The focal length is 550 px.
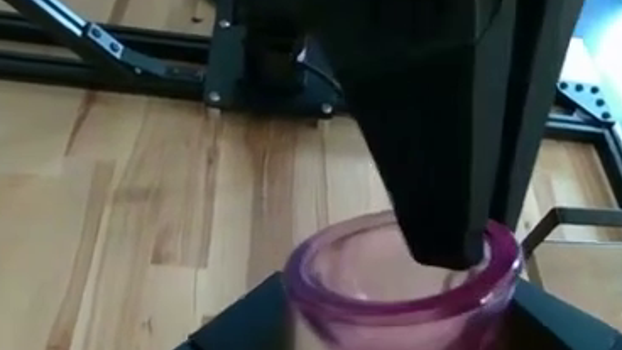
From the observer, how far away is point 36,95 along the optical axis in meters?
0.519

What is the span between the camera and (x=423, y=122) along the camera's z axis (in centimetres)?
8.8

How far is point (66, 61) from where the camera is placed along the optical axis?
52.4 centimetres

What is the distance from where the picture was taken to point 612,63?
2.178 metres

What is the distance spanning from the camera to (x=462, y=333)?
9.0 centimetres

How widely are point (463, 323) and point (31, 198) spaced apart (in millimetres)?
443

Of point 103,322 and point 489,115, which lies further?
point 103,322

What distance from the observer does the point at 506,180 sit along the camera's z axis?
93mm

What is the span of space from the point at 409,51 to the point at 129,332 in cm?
37.0

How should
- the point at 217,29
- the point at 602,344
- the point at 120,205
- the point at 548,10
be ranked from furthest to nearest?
the point at 217,29, the point at 120,205, the point at 548,10, the point at 602,344

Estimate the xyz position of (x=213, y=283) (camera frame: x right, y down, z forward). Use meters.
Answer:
(-0.076, 0.085, 0.432)

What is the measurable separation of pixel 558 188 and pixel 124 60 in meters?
0.441

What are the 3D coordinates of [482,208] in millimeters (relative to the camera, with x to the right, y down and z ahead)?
(28, 6, 89)

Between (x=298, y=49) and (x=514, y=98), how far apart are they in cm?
43.8

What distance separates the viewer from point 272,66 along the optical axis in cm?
51.5

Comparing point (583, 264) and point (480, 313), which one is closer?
point (480, 313)

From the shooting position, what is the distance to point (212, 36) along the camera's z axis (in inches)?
22.87

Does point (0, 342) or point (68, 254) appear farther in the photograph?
point (68, 254)

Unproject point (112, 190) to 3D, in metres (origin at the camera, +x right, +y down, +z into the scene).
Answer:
(-0.167, 0.013, 0.469)

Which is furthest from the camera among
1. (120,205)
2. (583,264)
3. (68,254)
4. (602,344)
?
(120,205)

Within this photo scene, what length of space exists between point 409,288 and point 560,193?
0.487 meters

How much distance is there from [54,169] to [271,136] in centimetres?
19.2

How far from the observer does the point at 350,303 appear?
0.093 meters
